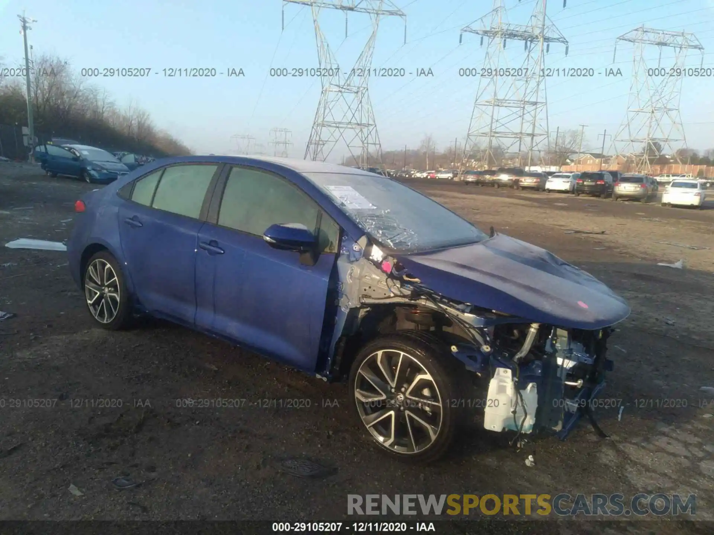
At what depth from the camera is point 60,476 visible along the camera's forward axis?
2.89 metres

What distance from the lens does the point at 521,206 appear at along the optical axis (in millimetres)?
24750

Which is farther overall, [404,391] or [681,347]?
[681,347]

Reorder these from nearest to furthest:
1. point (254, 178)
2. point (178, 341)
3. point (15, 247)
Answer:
point (254, 178), point (178, 341), point (15, 247)

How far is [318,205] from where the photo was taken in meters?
3.71

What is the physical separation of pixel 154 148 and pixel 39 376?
63.6m

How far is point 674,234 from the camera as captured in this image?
52.5 ft

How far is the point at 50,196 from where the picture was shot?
15.5m

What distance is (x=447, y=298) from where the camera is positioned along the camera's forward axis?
3.15m

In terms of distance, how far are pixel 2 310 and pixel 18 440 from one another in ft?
8.82

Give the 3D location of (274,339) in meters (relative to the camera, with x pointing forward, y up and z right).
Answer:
(3.72, -0.48, -0.56)

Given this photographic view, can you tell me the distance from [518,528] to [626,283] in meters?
6.50

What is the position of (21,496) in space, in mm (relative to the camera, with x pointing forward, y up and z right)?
(2701, -1121, -1643)

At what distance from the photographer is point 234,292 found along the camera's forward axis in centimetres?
389

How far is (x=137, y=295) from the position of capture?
4629 millimetres

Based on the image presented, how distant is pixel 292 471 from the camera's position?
307 cm

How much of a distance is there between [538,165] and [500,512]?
251 feet

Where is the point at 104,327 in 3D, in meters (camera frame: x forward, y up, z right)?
(4.95, -0.54, -2.26)

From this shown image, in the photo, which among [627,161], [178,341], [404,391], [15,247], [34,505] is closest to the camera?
[34,505]

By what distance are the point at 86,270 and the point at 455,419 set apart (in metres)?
3.75

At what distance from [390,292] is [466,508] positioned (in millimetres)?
1246

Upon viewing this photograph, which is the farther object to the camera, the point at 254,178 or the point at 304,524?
the point at 254,178

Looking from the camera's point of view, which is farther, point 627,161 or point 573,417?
point 627,161
